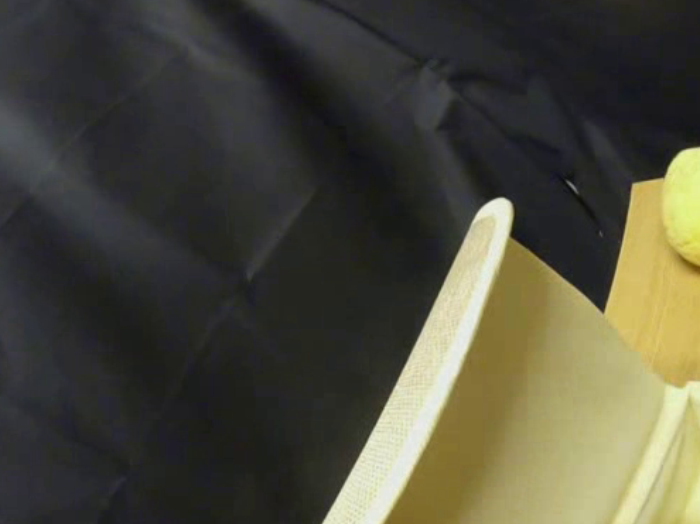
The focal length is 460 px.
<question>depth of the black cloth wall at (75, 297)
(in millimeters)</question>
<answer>500 mm.</answer>
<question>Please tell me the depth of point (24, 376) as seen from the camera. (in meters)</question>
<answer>0.44 m.</answer>
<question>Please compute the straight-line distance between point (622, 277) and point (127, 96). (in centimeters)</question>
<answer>75 cm.</answer>
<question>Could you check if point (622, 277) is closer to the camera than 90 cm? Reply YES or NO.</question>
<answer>YES.</answer>
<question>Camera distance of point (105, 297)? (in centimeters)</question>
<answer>52 cm.</answer>
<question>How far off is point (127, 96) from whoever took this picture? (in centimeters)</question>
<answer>60 cm.</answer>
